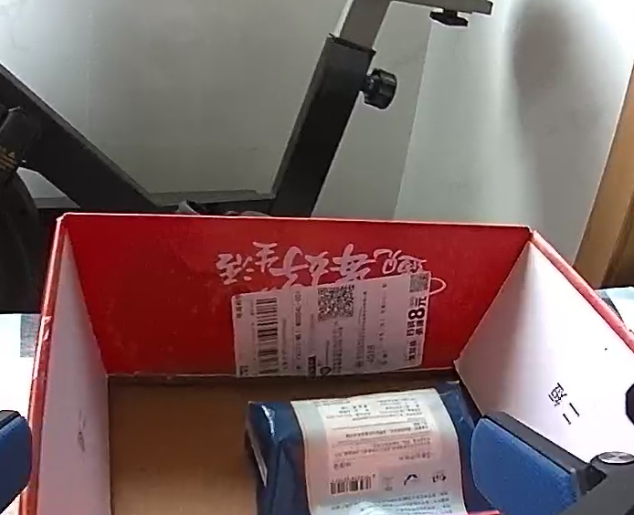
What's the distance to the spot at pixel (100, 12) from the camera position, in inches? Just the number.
39.8

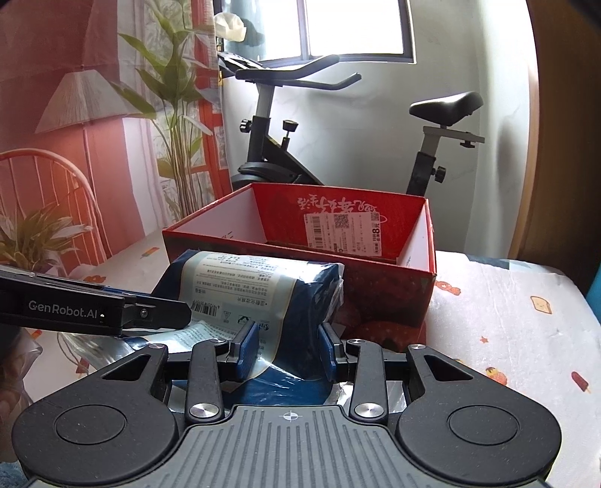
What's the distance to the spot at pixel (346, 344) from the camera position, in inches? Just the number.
4.3

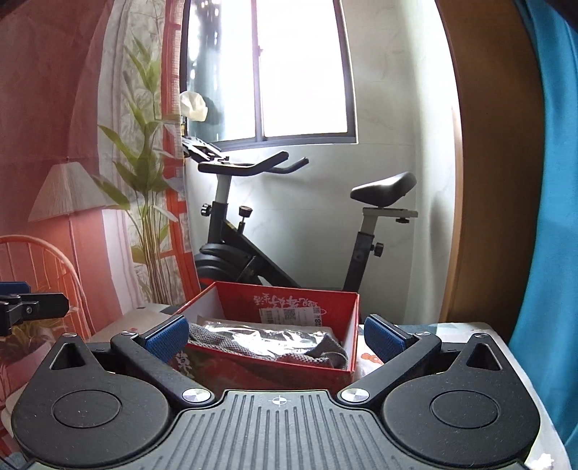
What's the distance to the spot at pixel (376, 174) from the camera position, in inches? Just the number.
44.4

